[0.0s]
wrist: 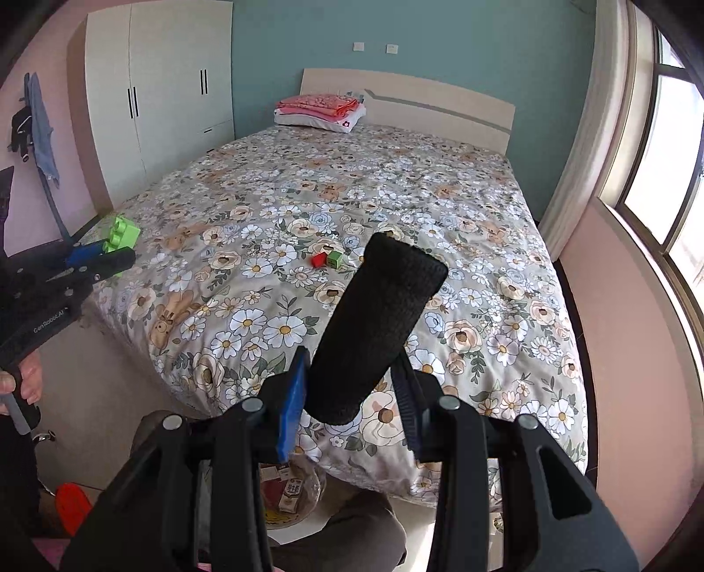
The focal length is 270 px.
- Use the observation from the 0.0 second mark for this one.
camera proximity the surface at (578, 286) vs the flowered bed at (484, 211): the flowered bed at (484, 211)
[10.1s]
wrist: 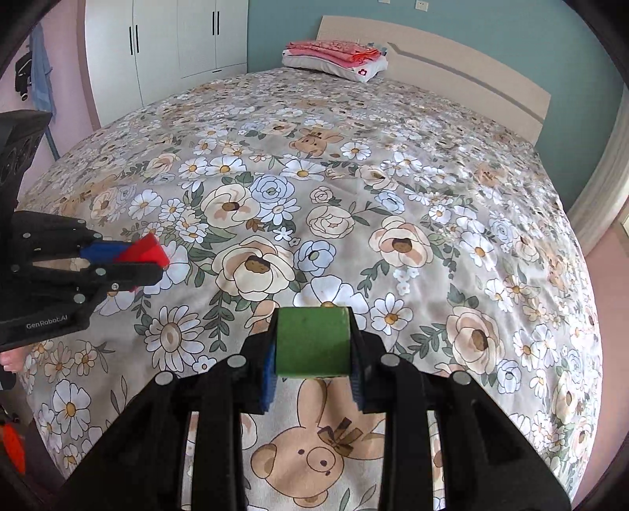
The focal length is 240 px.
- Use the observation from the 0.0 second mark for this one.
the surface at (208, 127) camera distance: 7 feet
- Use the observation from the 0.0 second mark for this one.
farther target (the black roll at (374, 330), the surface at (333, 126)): the surface at (333, 126)
